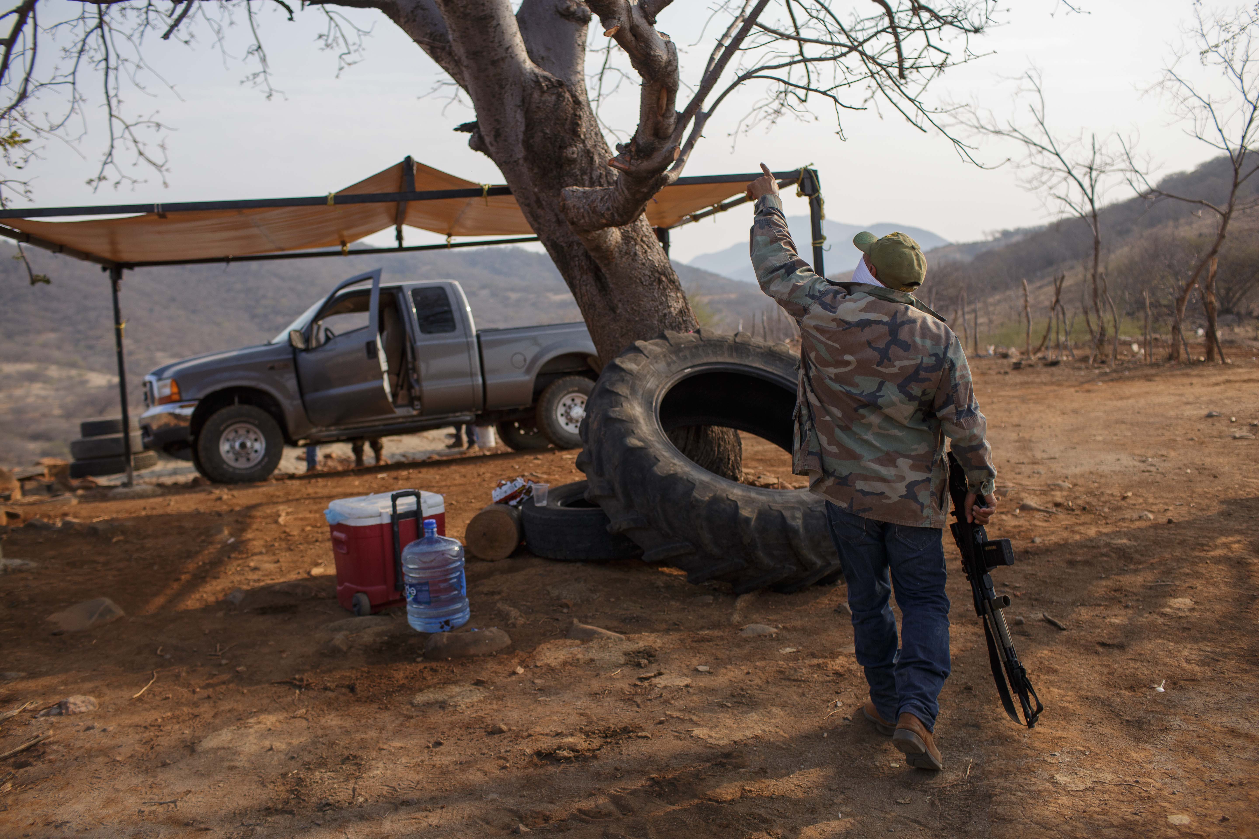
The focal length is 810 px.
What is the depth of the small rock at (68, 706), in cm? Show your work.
Endpoints: (39, 712), (97, 703)
Physical size ≈ 24.0 cm
Apparent size = sqrt((97 - 39)^2 + (712 - 703)^2) = 59 px
Distance from the camera = focal length * physical size / apparent size = 810 * 24.0 / 59 = 329.5 cm
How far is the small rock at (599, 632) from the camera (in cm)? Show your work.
Endpoints: (569, 628), (623, 640)
Physical size ≈ 26.0 cm
Apparent size = sqrt((623 - 569)^2 + (640 - 628)^2) = 55 px
Distance from the camera = focal length * physical size / apparent size = 810 * 26.0 / 55 = 382.9 cm
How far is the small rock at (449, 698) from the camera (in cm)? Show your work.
Endpoints: (413, 696), (484, 696)
Physical size ≈ 28.3 cm
Apparent size = 484 - 413 = 71 px
Distance from the camera = focal length * physical size / apparent size = 810 * 28.3 / 71 = 322.9 cm
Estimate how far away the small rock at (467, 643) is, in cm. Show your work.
Endpoints: (424, 648), (511, 639)
Physical size ≈ 39.8 cm
Apparent size = sqrt((511 - 424)^2 + (648 - 639)^2) = 87 px
Distance from the camera = focal length * physical size / apparent size = 810 * 39.8 / 87 = 370.6 cm
